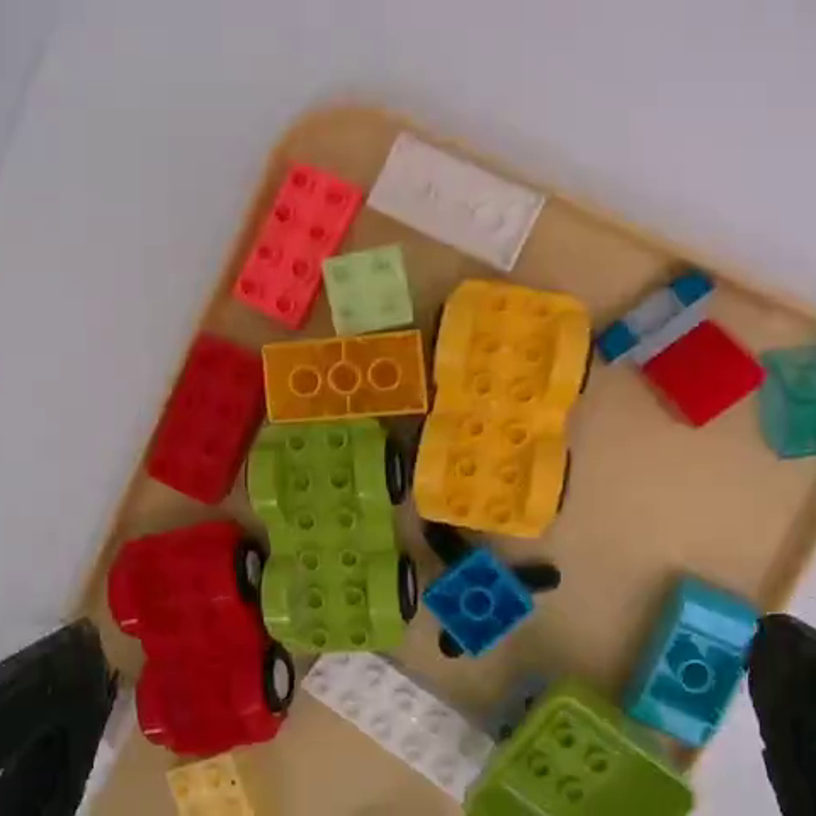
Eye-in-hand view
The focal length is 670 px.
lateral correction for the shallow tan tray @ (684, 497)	right
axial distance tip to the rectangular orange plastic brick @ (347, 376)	0.174 meters
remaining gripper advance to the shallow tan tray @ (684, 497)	0.160 meters
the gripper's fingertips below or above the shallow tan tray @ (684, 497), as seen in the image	below
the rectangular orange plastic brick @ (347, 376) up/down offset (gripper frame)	down by 0.030 meters
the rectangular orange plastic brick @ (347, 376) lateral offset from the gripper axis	left by 0.032 meters
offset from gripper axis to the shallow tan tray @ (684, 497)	right by 0.105 meters, then down by 0.078 meters
